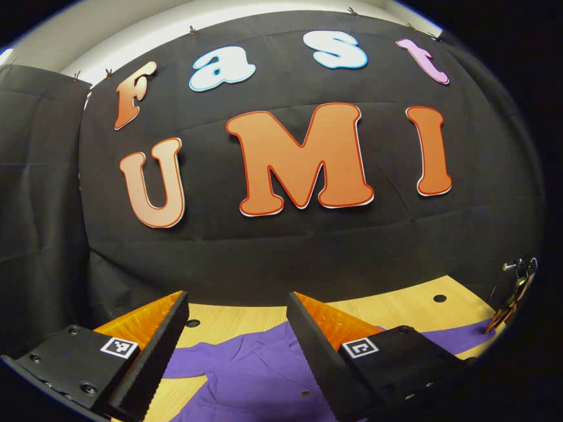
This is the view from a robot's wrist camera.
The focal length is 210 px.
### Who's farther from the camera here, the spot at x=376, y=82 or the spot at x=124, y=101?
The spot at x=124, y=101

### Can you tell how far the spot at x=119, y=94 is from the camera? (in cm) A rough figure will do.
62 centimeters

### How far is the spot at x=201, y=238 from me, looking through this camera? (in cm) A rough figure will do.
66 centimeters

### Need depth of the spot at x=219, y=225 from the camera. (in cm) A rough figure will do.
64 centimeters

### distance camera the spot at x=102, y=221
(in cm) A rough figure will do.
69 centimeters

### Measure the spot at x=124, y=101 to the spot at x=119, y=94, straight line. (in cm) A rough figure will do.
9 centimeters

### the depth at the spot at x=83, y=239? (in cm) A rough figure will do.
67 centimeters

